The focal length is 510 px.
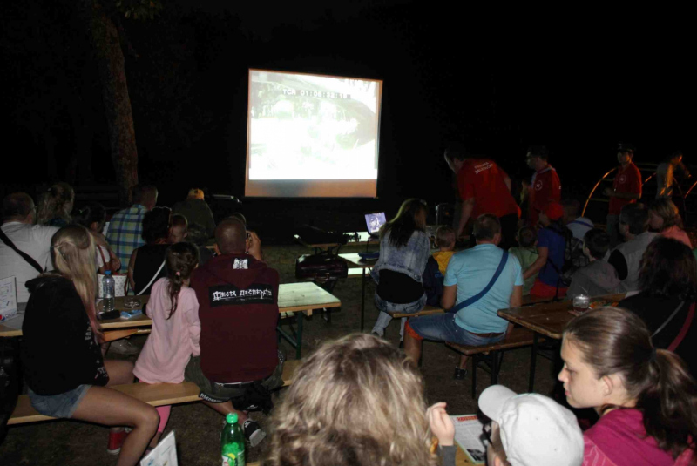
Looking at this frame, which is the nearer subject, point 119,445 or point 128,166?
point 119,445

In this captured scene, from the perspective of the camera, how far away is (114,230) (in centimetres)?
466

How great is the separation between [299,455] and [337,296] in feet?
16.9

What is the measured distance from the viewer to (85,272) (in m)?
2.54

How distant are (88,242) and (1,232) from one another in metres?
1.37

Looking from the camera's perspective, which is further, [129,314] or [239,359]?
[129,314]

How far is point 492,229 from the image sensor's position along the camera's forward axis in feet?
11.6

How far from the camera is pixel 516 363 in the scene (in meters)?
4.54

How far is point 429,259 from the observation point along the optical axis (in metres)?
4.40

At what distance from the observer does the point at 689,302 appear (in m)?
2.46

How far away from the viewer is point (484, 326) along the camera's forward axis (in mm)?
3607

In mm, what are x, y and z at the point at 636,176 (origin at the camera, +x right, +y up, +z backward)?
(3810, 749, -6684)

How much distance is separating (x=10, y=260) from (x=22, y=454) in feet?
4.12

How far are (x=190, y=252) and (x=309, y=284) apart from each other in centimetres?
137

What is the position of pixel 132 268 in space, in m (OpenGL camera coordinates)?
(-1.65, -0.27, -3.88)

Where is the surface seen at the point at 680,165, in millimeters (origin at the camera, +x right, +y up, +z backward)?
(5061, 1035, -7691)

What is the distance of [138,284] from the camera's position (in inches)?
153

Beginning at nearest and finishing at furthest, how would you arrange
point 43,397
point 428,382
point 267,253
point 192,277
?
1. point 43,397
2. point 192,277
3. point 428,382
4. point 267,253

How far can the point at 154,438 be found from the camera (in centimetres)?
285

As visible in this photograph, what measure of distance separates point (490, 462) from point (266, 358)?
161cm

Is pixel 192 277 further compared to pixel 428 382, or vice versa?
pixel 428 382

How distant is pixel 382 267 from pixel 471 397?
1216 mm

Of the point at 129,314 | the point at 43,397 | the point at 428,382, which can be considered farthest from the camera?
the point at 428,382
